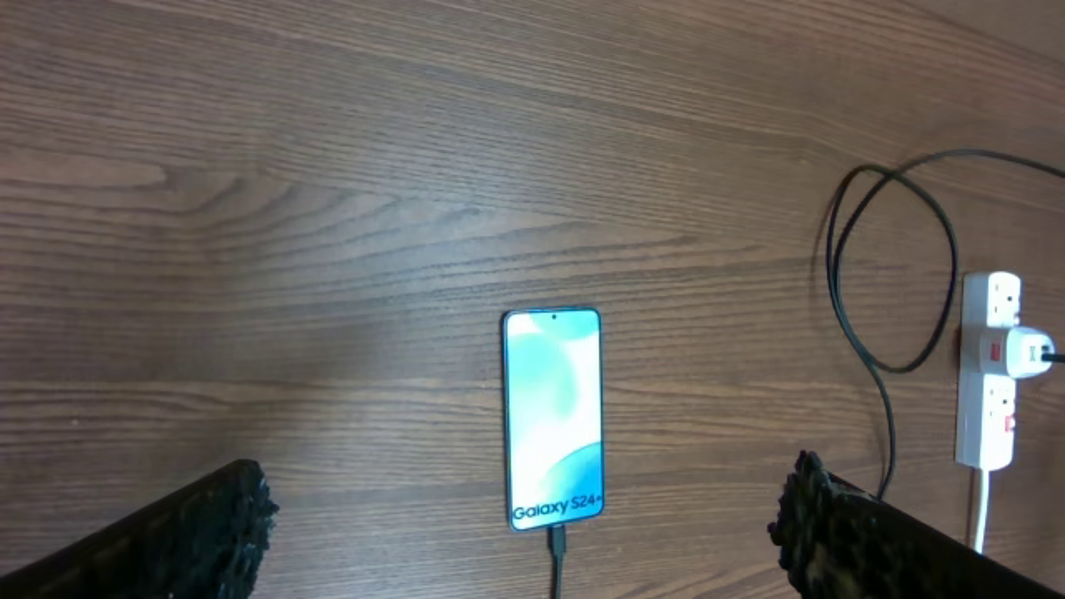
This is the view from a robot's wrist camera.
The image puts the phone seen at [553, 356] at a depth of 39.1 cm.
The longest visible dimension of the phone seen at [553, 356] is 15.8 cm.
